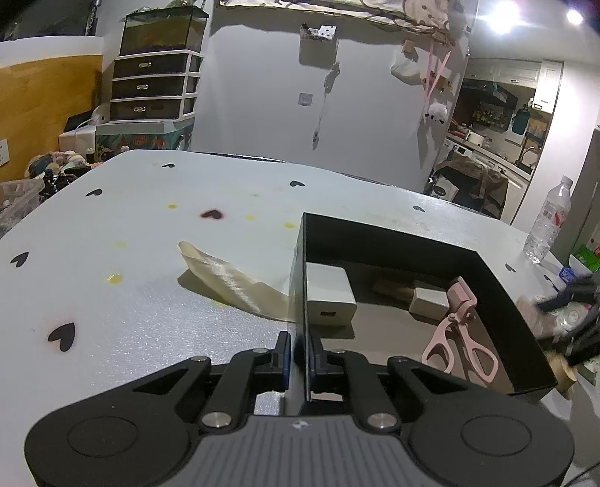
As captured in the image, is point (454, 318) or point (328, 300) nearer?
point (328, 300)

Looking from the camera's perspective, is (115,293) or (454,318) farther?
(454,318)

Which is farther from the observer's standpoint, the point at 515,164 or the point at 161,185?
the point at 515,164

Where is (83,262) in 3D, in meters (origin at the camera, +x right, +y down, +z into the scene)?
(-0.227, -0.012, 0.230)

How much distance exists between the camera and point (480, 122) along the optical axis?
2.552 m

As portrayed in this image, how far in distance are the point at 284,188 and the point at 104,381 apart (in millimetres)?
402

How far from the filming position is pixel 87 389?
138mm

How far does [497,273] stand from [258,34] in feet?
3.905

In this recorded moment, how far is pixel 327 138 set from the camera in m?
1.126

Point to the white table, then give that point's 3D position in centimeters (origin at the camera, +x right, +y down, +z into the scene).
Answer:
(150, 300), at (-12.8, 2.3, 21.7)

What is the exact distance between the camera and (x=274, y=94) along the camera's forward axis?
100.8 centimetres

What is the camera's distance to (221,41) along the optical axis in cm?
83.8

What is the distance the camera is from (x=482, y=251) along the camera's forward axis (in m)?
0.446

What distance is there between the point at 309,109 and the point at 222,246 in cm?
101.6

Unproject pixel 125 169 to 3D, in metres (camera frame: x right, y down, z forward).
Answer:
(-0.333, -0.200, 0.436)

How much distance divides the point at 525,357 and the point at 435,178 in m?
1.222

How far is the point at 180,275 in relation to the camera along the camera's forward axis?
9.79 inches

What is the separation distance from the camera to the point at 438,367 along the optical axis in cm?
21.2

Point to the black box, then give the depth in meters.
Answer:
(413, 240), 0.259 meters
